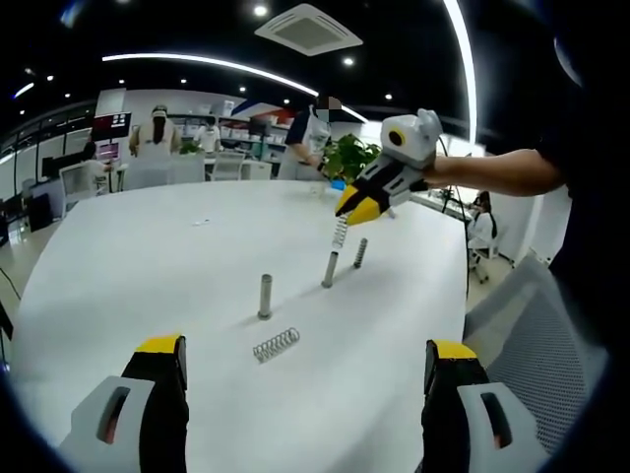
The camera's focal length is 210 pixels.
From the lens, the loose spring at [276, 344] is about 19.8 centimetres away.
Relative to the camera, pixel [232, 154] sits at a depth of 266.5 centimetres.
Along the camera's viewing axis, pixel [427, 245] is 61.8 centimetres out.
